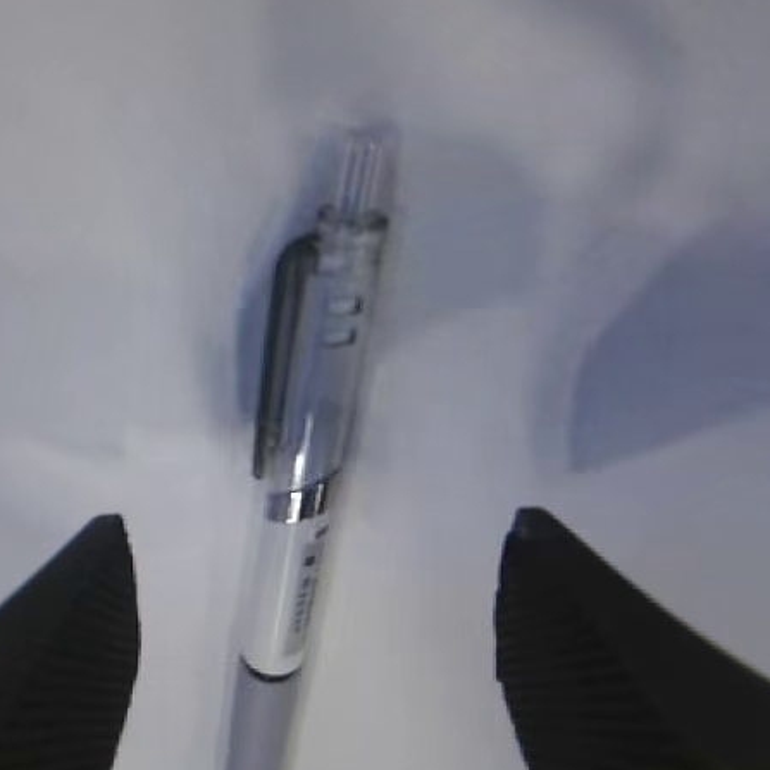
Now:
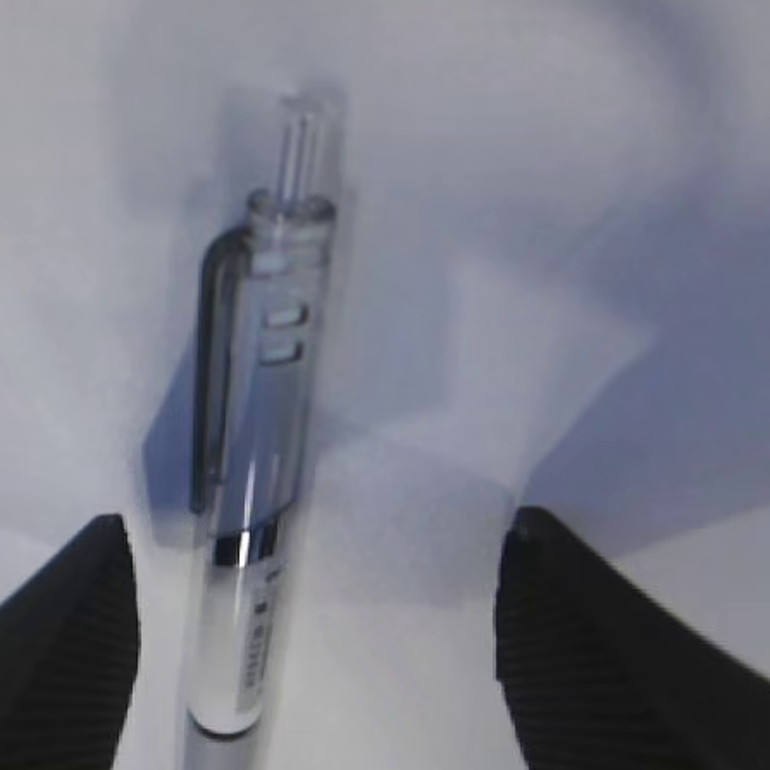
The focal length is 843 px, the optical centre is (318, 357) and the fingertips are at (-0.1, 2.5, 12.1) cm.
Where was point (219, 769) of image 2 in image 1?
[265, 709]
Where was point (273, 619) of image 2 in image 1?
[319, 572]
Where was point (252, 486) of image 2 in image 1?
[307, 450]
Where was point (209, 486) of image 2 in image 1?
[268, 456]
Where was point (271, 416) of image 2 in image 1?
[326, 390]
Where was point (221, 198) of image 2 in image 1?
[294, 210]
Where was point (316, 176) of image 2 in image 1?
[373, 194]
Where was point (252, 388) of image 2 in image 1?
[312, 365]
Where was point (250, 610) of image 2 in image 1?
[299, 563]
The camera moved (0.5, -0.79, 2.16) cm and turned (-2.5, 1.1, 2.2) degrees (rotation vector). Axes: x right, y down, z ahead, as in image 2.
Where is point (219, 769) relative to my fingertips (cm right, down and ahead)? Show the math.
In image 1: (265, 709)
Lens distortion: small
With the camera's turn undone = (265, 709) rotated by (2.5, -1.1, -2.2) degrees = (262, 669)
Disparity in y = 669 - 769 = -100 px
Pixels from centre = 669 - 357 = 312 px
Depth = (focal length * move down - pixels from centre * move ahead) / disparity = (843 * (-0.79) - 312 * 2.16) / (-100) = (-665.97 - 673.92) / (-100) = -1339.89 / (-100) = 13.4 cm
Right of the camera = (x - centre x) * depth / focal length = (219 - 318) * 13.4 / 843 = -1.6 cm
Down from the camera = (y - centre y) * depth / focal length = (769 - 357) * 13.4 / 843 = 6.5 cm
From the fingertips = (right, down, depth) - fingertips = (-1.6, 6.5, 13.4) - (-0.1, 2.5, 12.1) = (-1.5, 4.0, 1.3) cm
Between the fingers? no
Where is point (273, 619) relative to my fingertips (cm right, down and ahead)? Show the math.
In image 1: (319, 572)
Lens distortion: small
With the camera's turn undone = (319, 572) rotated by (2.5, -1.1, -2.2) degrees = (310, 533)
Disparity in y = 533 - 619 = -86 px
Pixels from centre = 533 - 357 = 176 px
Depth = (focal length * move down - pixels from centre * move ahead) / disparity = (843 * (-0.79) - 176 * 2.16) / (-86) = (-665.97 - 380.16) / (-86) = -1046.13 / (-86) = 12.2 cm
Right of the camera = (x - centre x) * depth / focal length = (273 - 318) * 12.2 / 843 = -0.7 cm
Down from the camera = (y - centre y) * depth / focal length = (619 - 357) * 12.2 / 843 = 3.8 cm
From the fingertips = (right, down, depth) - fingertips = (-0.7, 3.8, 12.2) - (-0.1, 2.5, 12.1) = (-0.6, 1.3, 0.1) cm
Between the fingers? maybe
